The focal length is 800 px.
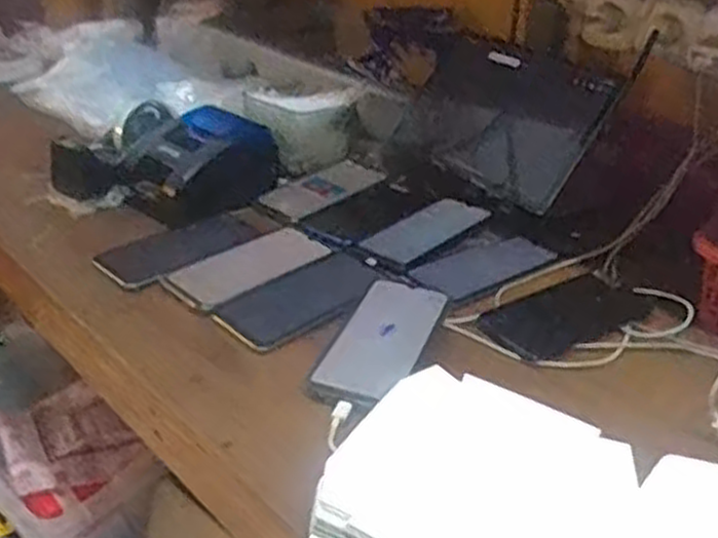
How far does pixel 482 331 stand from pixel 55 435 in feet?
2.37

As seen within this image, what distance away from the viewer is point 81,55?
1237 mm

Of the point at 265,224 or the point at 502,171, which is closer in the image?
the point at 265,224

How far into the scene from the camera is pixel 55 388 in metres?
1.26

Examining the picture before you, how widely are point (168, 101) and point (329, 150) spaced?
0.20 m

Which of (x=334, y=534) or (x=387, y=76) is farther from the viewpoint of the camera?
(x=387, y=76)

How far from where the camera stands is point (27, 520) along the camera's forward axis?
1.00 metres

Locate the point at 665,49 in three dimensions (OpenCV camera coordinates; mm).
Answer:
(368, -264, 955)

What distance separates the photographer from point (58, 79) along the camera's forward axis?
1179 millimetres

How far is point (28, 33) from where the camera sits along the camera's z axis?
1342 millimetres

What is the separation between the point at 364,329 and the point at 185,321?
0.17m

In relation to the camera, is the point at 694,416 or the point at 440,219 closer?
the point at 694,416

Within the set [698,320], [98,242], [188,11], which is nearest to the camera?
[698,320]

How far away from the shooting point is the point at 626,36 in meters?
1.00

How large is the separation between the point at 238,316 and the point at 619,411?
33.8 cm

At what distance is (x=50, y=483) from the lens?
104.5 centimetres

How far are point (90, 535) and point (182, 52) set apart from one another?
0.77 meters

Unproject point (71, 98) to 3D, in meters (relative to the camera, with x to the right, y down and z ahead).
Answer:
(-0.422, -0.251, 1.161)

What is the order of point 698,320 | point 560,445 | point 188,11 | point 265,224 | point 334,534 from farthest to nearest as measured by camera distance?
point 188,11 > point 265,224 > point 698,320 > point 560,445 > point 334,534

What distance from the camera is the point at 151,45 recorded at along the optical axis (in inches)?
51.45

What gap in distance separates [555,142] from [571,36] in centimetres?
14.7

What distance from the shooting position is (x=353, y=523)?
1.602ft

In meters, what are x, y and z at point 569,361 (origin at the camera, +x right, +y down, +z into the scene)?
(0.183, 0.081, 0.696)
